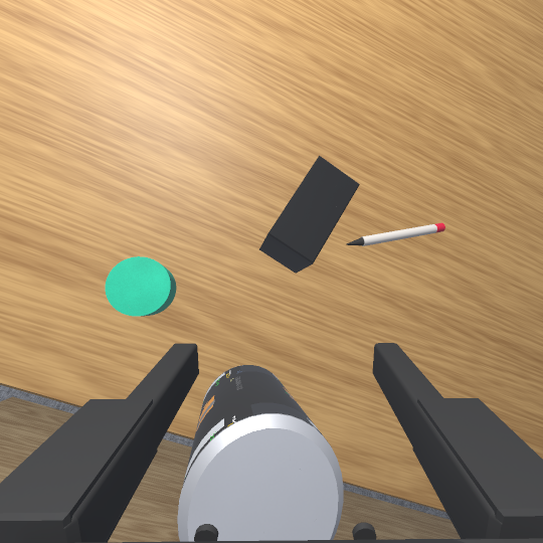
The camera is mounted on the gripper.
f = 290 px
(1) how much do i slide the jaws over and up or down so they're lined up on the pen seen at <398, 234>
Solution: 0.106 m right, 0.063 m up
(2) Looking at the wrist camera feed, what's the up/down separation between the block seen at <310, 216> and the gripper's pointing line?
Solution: 0.080 m up
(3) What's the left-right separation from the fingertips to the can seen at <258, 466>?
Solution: 0.011 m left
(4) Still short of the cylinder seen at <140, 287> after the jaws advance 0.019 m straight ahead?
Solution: yes
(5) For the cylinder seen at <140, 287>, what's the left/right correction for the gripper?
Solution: 0.102 m left
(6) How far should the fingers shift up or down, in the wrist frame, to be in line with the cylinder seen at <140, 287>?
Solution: 0.032 m up
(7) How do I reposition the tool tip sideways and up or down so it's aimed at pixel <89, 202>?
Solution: 0.153 m left, 0.091 m up
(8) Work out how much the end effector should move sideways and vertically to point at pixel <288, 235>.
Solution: 0.001 m right, 0.067 m up
